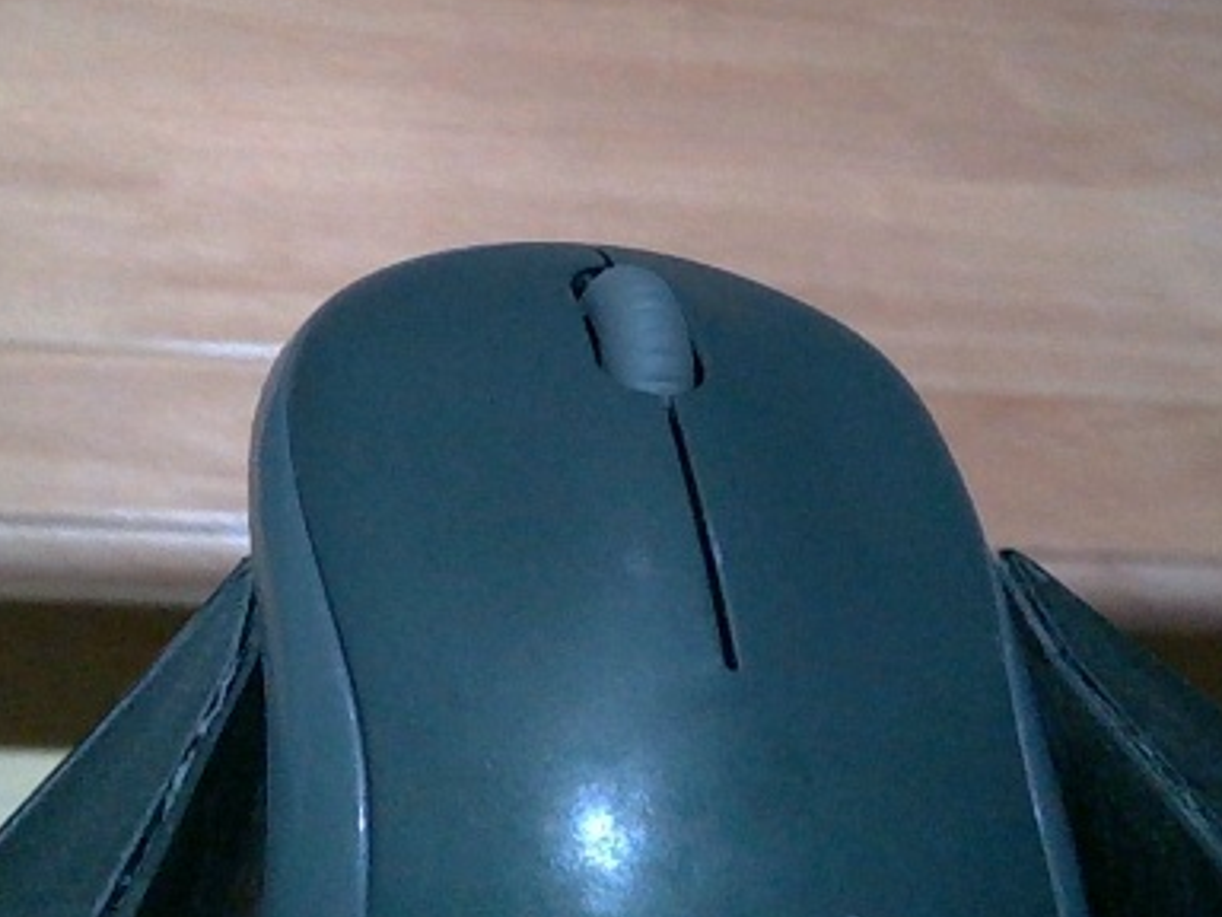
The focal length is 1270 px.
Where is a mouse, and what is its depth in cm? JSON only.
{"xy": [660, 768], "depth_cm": 7.3}
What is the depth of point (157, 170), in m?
0.287
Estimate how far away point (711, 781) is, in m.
0.073
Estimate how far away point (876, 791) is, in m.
0.075
